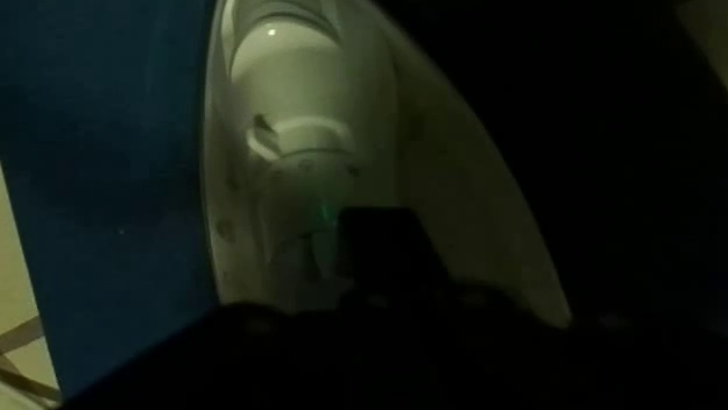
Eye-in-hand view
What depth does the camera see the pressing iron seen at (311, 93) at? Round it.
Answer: around 21 cm
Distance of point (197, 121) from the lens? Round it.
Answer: around 30 cm
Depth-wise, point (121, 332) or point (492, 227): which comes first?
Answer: point (492, 227)
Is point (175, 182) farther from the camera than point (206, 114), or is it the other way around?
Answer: point (175, 182)
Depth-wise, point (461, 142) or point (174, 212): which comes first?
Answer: point (461, 142)
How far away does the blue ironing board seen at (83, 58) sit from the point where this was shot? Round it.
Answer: around 30 cm
